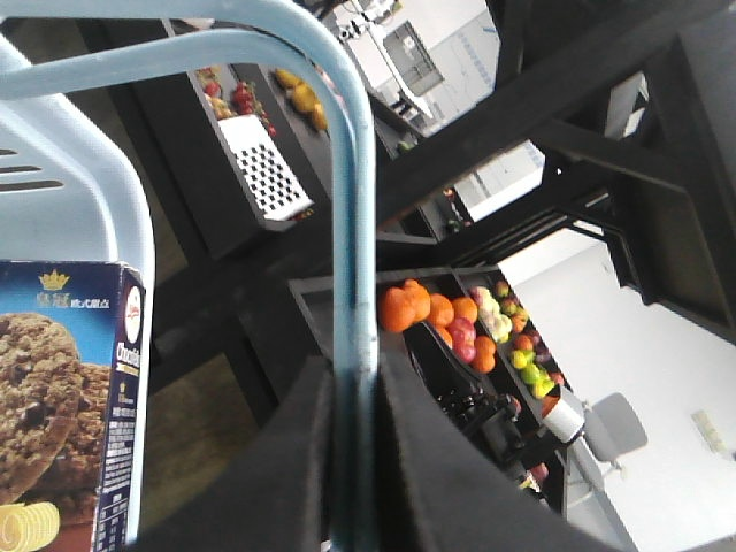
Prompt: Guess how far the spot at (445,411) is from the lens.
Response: 0.537 meters

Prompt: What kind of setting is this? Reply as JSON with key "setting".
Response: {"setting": "indoor room with produce display shelves"}

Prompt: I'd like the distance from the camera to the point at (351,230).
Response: 0.099 meters

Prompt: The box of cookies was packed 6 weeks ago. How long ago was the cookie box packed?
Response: The cookie box was packed 6 weeks ago.

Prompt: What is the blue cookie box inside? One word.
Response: Basket

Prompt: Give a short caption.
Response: Cookies in a basket near fruit shelves

